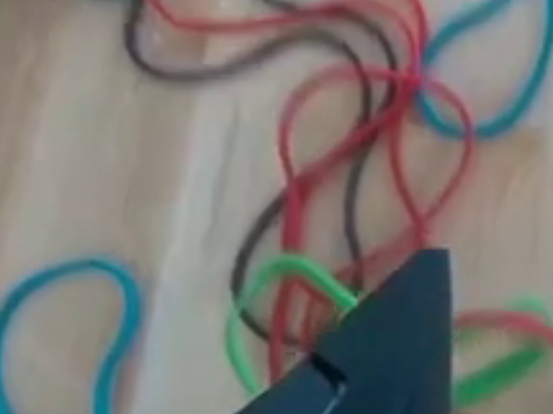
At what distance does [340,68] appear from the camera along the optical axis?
208mm

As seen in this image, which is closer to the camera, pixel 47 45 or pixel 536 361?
pixel 536 361

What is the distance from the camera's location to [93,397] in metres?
0.210

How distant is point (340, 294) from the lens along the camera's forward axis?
0.180 metres

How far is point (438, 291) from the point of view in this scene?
0.296 feet

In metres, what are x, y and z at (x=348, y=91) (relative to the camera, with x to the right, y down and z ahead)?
(0.018, -0.028, 0.206)

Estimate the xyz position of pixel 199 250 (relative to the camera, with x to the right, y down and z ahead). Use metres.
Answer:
(-0.017, 0.010, 0.210)

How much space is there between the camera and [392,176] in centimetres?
19.6

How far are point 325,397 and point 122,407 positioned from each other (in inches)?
5.77

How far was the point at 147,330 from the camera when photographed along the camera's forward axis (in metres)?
0.209

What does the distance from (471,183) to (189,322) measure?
0.073m

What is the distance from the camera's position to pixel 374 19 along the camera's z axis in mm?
208

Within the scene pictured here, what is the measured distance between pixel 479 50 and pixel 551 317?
0.217 ft

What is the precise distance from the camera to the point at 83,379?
0.697 ft

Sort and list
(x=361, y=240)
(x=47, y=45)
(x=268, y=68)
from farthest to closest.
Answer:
(x=47, y=45) > (x=268, y=68) > (x=361, y=240)

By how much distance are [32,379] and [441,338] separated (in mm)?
155

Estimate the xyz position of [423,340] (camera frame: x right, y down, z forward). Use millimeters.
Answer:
(14, 12, 78)

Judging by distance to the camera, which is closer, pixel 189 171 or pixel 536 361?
pixel 536 361

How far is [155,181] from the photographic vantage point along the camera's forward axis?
0.218m

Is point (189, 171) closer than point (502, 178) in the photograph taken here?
No

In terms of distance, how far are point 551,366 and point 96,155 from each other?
0.410 feet

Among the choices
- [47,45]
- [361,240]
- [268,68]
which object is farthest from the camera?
[47,45]
